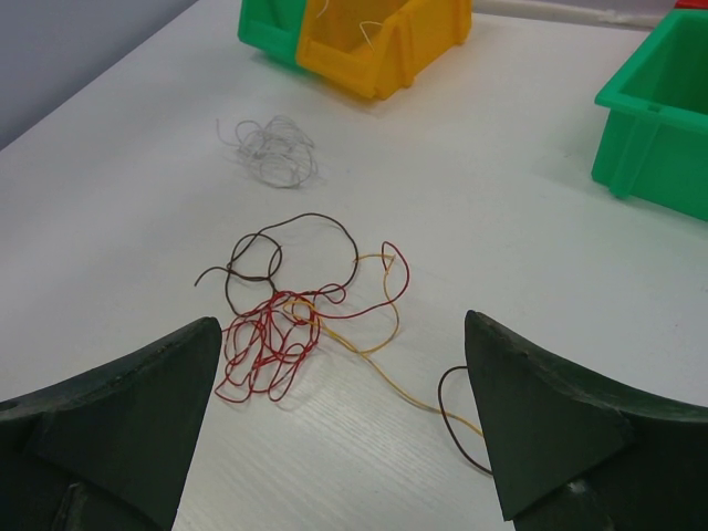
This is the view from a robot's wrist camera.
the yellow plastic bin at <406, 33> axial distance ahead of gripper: 0.349 metres.
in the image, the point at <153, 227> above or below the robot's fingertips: Above.
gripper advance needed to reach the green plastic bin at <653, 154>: 0.161 metres.
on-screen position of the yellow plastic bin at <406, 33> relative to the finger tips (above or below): Above.
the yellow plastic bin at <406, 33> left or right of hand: Right.
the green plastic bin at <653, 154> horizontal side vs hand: Right.
